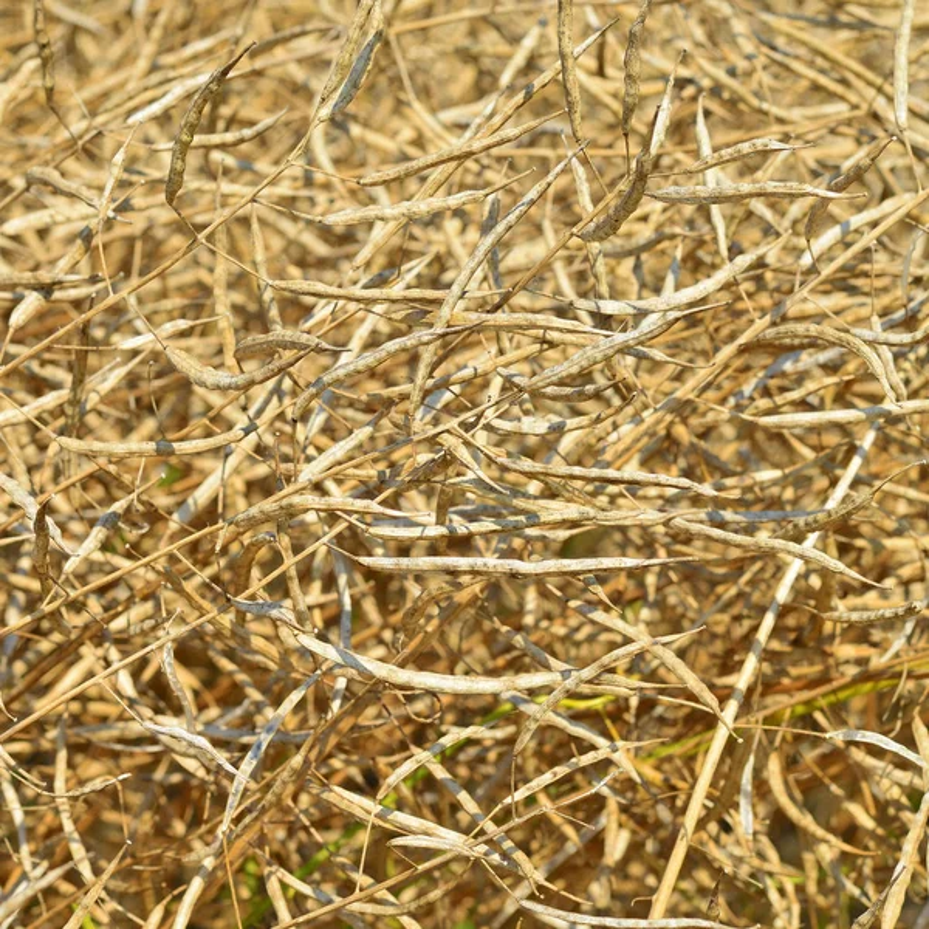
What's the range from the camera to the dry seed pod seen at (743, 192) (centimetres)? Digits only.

49.8

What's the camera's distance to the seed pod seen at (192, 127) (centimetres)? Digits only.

49.8

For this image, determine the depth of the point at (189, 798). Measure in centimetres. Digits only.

64.4

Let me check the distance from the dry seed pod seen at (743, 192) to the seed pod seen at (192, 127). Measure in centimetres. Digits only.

14.9

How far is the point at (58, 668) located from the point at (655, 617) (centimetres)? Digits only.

20.2

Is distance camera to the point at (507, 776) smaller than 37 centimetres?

no

